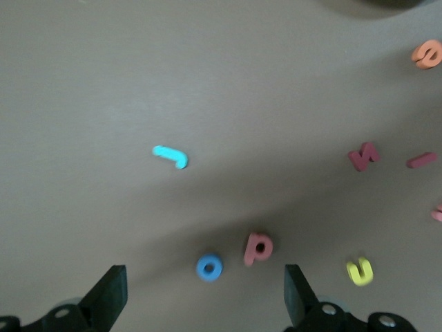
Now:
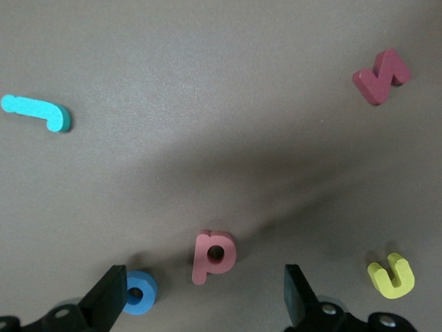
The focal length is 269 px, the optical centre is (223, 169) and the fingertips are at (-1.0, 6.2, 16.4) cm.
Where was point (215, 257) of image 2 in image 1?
[259, 250]
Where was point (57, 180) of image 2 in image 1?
[175, 195]
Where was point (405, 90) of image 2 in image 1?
[376, 165]
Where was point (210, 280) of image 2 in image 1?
[254, 263]
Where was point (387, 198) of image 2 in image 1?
[361, 224]
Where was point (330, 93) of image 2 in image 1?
[334, 161]
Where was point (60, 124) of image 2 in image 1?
[183, 165]
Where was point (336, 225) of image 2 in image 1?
[330, 237]
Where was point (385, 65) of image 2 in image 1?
[366, 150]
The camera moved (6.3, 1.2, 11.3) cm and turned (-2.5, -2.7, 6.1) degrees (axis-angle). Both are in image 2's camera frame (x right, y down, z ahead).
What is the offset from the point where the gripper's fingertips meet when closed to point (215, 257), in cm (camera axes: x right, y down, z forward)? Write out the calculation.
In image 1: (259, 250)
Lens distortion: small
Corrected for the turn = (259, 250) rotated by (2.5, 2.7, -6.1) degrees = (279, 233)
Disparity in x = 279 - 215 = 64 px
Pixels from centre = 279 - 223 = 56 px
Depth = (focal length * move right - pixels from centre * move ahead) / disparity = (269 * 6.3 - 56 * 11.3) / 64 = (1694.7 - 632.8) / 64 = 1061.9 / 64 = 16.6 cm
Right of the camera = (x - centre x) * depth / focal length = (215 - 223) * 16.6 / 269 = -0.5 cm
Down from the camera = (y - centre y) * depth / focal length = (257 - 169) * 16.6 / 269 = 5.4 cm
Offset = (right, down, depth) - fingertips = (-0.5, 5.4, 16.6) - (-1.0, 6.2, 16.4) = (0.5, -0.8, 0.2) cm
Is that point where the fingertips would close? yes
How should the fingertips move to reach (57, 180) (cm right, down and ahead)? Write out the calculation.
In image 1: (175, 195)
Lens distortion: small
Corrected for the turn = (175, 195) rotated by (2.5, 2.7, -6.1) degrees = (190, 187)
Disparity in x = 190 - 57 = 133 px
Pixels from centre = 190 - 223 = -33 px
Depth = (focal length * move right - pixels from centre * move ahead) / disparity = (269 * 6.3 - (-33) * 11.3) / 133 = (1694.7 - (-372.9)) / 133 = 2067.6 / 133 = 15.5 cm
Right of the camera ≈ -9.7 cm
Down from the camera ≈ 0.7 cm
Offset = (right, down, depth) - fingertips = (-9.7, 0.7, 15.5) - (-1.0, 6.2, 16.4) = (-8.7, -5.5, -0.9) cm
Is that point where the fingertips would close? no
